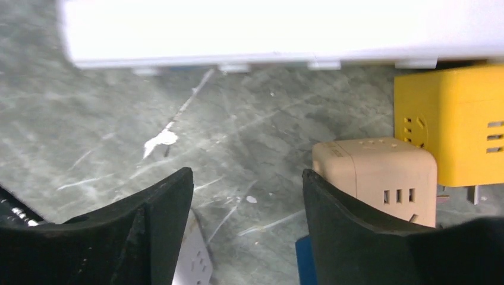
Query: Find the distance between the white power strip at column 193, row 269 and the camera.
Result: 17.9 cm
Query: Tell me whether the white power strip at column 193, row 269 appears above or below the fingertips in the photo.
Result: below
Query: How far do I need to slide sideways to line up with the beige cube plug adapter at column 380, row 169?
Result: right 7.0 cm
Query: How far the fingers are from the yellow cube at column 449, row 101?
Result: 10.8 cm
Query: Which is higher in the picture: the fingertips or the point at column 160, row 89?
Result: the point at column 160, row 89
